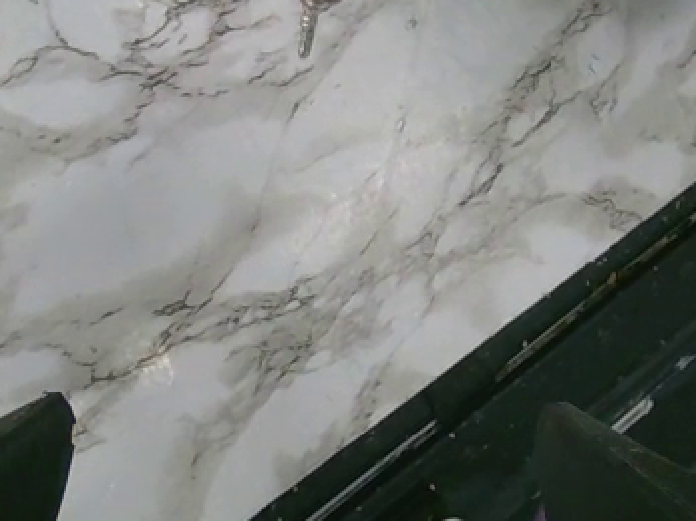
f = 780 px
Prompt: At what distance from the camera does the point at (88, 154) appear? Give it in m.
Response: 0.306 m

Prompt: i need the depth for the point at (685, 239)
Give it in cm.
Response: 43.9 cm

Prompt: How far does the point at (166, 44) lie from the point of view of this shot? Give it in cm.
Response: 31.4 cm

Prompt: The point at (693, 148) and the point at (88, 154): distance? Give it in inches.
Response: 12.4 in

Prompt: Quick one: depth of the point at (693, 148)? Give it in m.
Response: 0.431 m

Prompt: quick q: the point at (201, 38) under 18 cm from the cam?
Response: no

